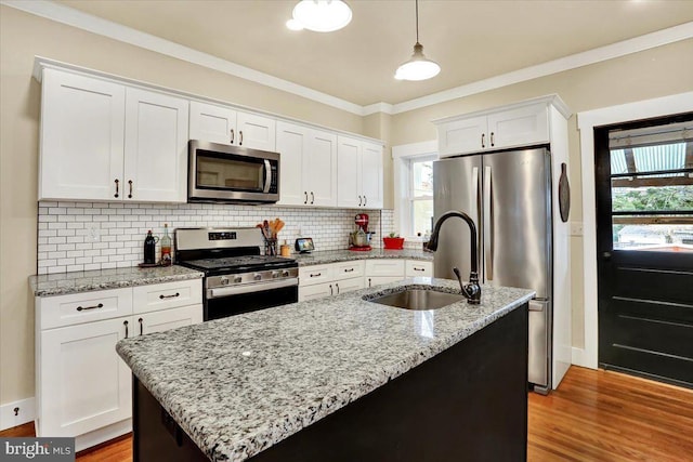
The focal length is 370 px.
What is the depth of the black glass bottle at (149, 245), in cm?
280.9
